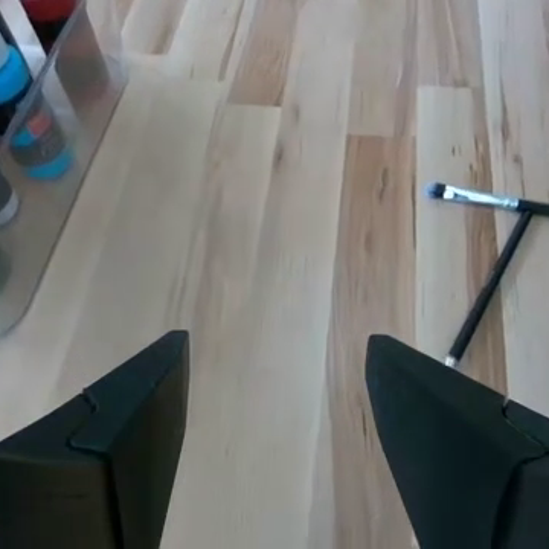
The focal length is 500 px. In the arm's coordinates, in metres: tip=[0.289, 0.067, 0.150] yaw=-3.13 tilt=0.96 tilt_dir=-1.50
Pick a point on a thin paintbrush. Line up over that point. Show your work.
Thin paintbrush: at (443, 191)
Where the gripper would land: (288, 494)
Offset right in the image ≈ 0.100 m
Offset up in the image ≈ 0.157 m
Image right, in the arm's axes = (cos(yaw), sin(yaw)) = (cos(-3.13), sin(-3.13)) = (-1.000, -0.012)
Image up, in the arm's axes = (-sin(yaw), cos(yaw)) = (0.012, -1.000)
Move = offset right × image right + offset up × image up = 0.100 × (-1.000, -0.012) + 0.157 × (0.012, -1.000) = (-0.098, -0.158) m
Goal = tip + move = (0.289, 0.067) + (-0.098, -0.158) = (0.191, -0.091) m
Distance to move = √((-0.098)² + (-0.158)²) = 0.186 m
Lined up to begin with (within 0.02 m)? 0.186 ≥ 0.02, so no
